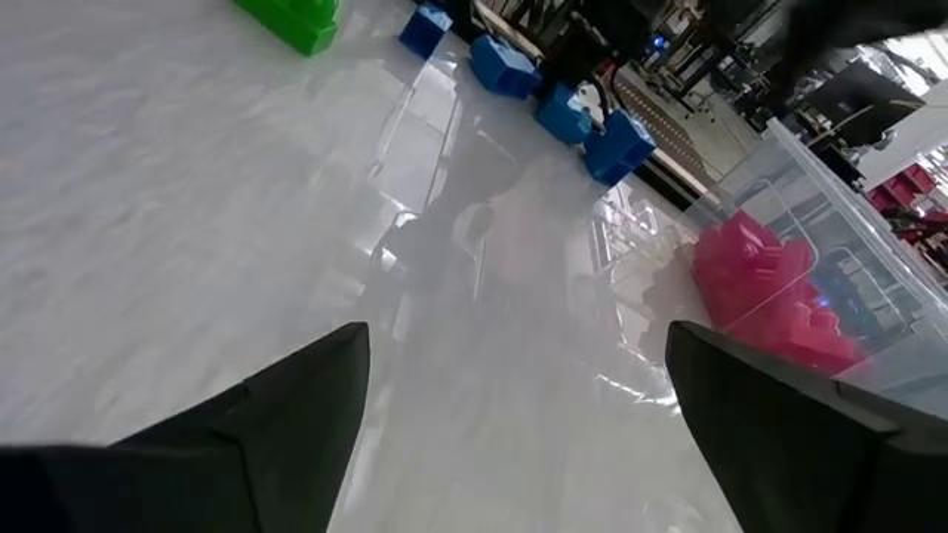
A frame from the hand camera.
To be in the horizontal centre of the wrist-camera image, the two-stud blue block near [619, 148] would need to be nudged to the left.
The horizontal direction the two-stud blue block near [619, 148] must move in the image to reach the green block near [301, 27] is left.
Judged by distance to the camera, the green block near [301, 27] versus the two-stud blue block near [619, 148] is closer.
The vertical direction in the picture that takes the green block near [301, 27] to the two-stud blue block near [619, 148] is down.
